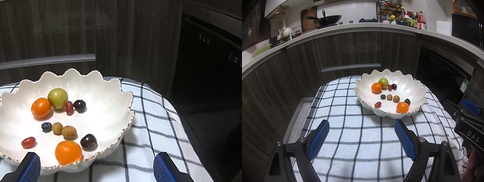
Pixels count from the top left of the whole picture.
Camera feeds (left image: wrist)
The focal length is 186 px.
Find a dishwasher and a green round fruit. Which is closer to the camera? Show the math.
Dishwasher: at (228, 75), depth ≈ 46.2 cm
Green round fruit: at (57, 98), depth ≈ 39.6 cm
Compare the depths: 39.6 < 46.2
Closer: green round fruit
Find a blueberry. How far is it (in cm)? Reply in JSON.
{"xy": [46, 127], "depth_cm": 35.6}
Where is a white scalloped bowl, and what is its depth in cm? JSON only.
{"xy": [22, 103], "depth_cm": 40.5}
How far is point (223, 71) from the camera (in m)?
0.49
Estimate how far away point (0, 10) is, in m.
0.68
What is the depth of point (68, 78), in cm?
44.5
